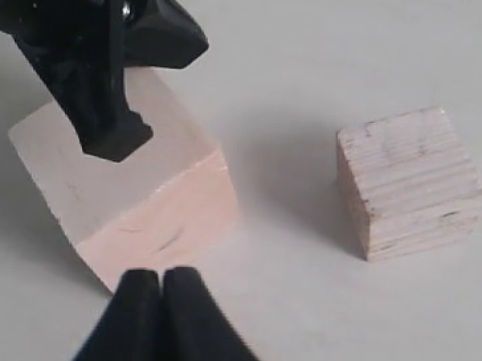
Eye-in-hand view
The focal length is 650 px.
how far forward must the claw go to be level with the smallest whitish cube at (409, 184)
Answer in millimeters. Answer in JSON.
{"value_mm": 167}
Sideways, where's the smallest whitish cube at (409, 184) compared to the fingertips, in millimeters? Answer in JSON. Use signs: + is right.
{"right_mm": 116}
